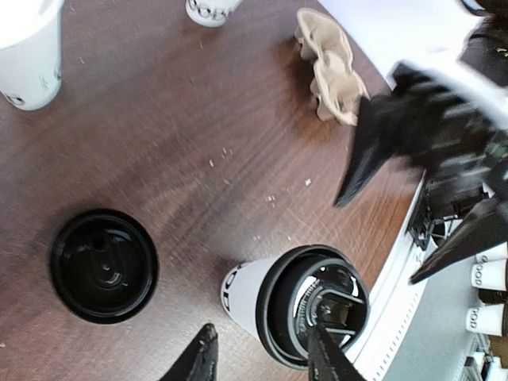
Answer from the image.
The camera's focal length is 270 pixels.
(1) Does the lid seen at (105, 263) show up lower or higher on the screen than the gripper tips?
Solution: Higher
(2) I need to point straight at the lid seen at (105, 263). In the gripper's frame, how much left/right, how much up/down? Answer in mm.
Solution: Left 129mm and down 39mm
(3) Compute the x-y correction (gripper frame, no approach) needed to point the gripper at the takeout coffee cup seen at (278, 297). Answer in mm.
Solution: Right 8mm and down 30mm
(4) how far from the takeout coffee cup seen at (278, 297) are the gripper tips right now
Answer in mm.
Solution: 60mm
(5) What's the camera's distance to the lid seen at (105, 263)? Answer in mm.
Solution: 188mm
